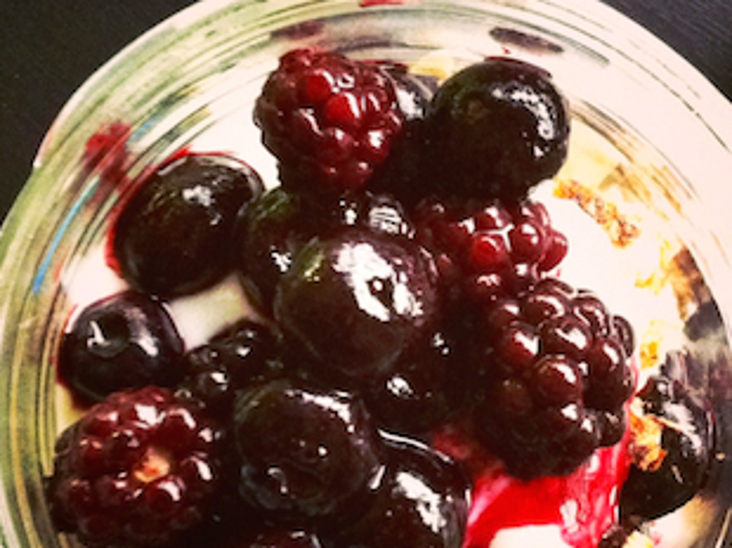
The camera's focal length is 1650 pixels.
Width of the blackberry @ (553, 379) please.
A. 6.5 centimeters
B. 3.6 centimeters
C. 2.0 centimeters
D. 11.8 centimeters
C
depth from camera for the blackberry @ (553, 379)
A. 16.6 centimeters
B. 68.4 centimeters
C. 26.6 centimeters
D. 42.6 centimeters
A
